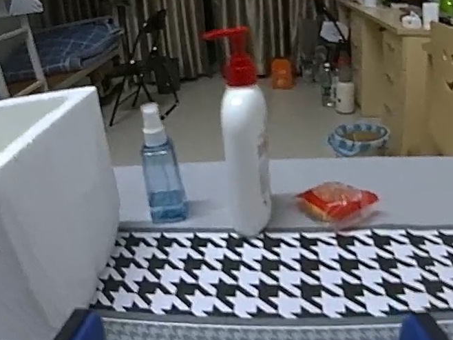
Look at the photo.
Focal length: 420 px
Query: Suppose the image is a map with north at the top. Is the red snack packet seen at [338, 201] north of the white pump bottle seen at [245, 144]?
Result: no
Query: Spin the picture a full turn in its own plane. Which side of the blue spray bottle seen at [162, 165] is the white pump bottle seen at [245, 144] on then, right or left?
Result: right
Query: If the red snack packet seen at [338, 201] were pushed to the right in the image, would it end up nearer the photo's centre?
Result: no
Query: Trading the positions of the white pump bottle seen at [245, 144] and the red snack packet seen at [338, 201], which of them, the white pump bottle seen at [245, 144] or the red snack packet seen at [338, 201], moves to the right?
Result: the white pump bottle
